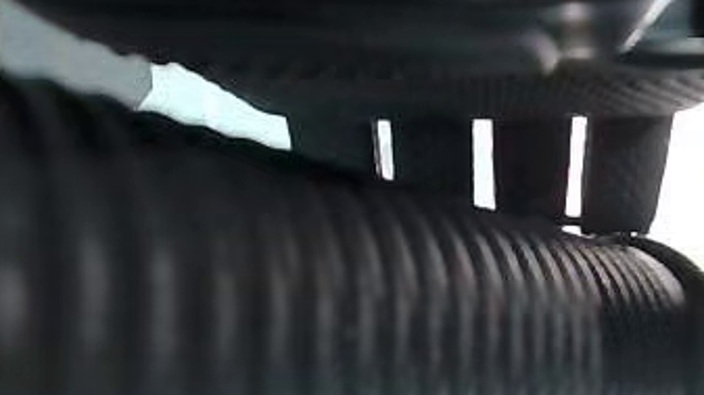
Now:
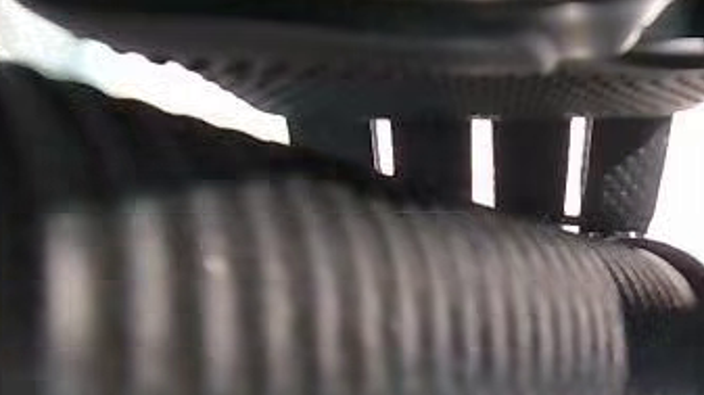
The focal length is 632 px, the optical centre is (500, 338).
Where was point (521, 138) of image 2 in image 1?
on the gripper
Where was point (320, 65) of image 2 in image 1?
on the gripper
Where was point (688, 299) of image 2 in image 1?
on the gripper
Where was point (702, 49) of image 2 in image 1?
on the gripper
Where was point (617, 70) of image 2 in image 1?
on the gripper
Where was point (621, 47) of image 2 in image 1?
on the gripper
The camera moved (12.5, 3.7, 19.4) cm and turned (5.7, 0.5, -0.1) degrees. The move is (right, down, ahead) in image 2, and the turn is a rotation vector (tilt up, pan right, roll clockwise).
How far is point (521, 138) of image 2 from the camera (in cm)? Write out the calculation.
In image 1: it moves with the camera, so can't triangulate
Estimated depth: about 10.2 cm
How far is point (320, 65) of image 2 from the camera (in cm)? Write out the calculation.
In image 1: it moves with the camera, so can't triangulate
Estimated depth: about 6.3 cm
